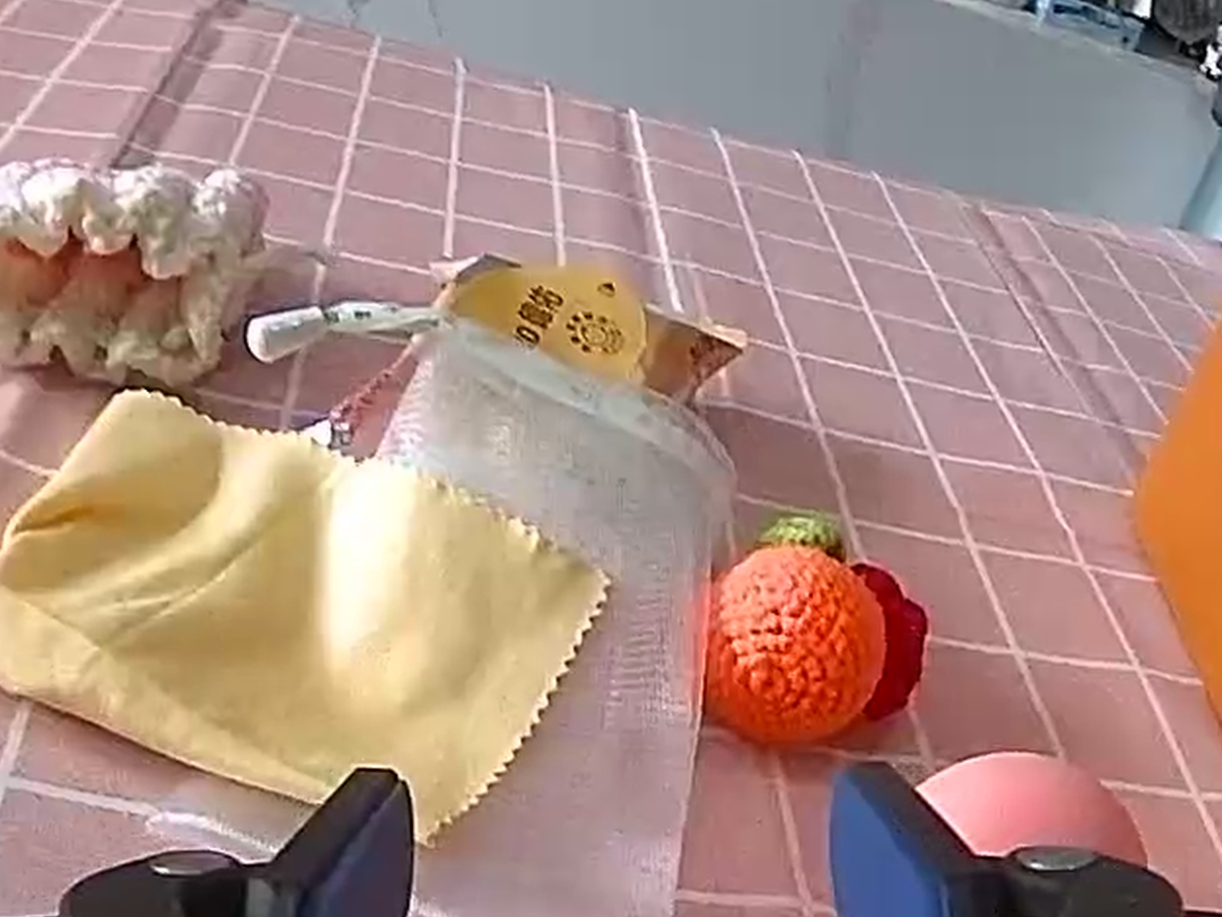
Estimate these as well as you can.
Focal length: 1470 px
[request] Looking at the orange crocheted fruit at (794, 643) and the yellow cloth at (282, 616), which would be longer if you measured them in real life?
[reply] yellow cloth
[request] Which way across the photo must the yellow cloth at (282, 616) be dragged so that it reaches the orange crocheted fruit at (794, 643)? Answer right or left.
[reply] right
